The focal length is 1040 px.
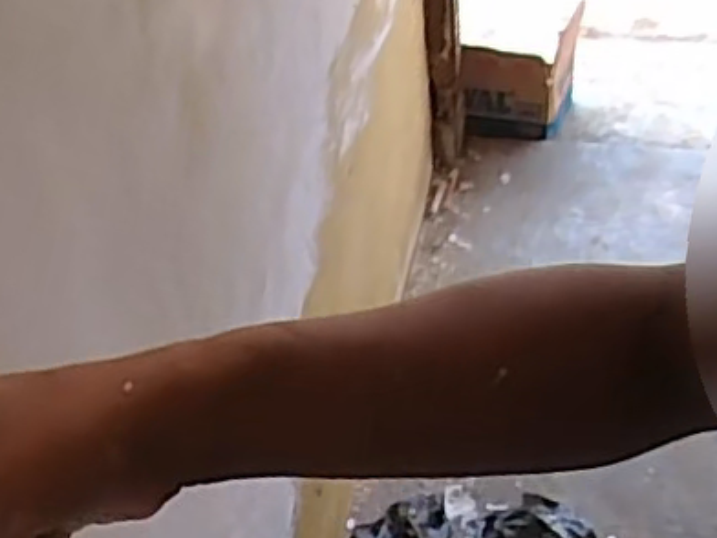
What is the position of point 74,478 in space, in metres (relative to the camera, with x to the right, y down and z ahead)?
(-0.096, 0.071, 0.349)

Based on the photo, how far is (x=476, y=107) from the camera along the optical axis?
7.127 feet

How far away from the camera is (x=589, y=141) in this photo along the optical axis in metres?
2.26

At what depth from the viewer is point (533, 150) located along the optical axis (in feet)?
7.30

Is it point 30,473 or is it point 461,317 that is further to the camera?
point 461,317

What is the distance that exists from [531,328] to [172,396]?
146 mm

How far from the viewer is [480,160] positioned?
2.21m

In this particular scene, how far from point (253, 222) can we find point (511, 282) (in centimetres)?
66.6

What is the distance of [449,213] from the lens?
2.11 meters

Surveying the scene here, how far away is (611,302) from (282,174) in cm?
77.6

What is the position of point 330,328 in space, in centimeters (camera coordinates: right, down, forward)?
(-1.1, 2.3, 39.4)

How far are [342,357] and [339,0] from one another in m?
1.03

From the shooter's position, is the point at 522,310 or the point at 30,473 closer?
the point at 30,473

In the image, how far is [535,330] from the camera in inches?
16.30

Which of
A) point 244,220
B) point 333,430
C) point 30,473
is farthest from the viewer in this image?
point 244,220

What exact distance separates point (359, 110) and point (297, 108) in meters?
0.26

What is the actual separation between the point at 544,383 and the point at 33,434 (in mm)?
197

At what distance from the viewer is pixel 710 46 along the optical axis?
2.60m

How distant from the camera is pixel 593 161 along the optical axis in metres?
2.19

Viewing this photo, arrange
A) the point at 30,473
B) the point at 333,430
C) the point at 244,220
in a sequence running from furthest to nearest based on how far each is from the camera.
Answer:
1. the point at 244,220
2. the point at 333,430
3. the point at 30,473

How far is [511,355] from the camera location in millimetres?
410

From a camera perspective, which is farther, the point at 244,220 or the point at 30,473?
the point at 244,220

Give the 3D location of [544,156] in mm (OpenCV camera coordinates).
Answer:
(396, -239, 2211)
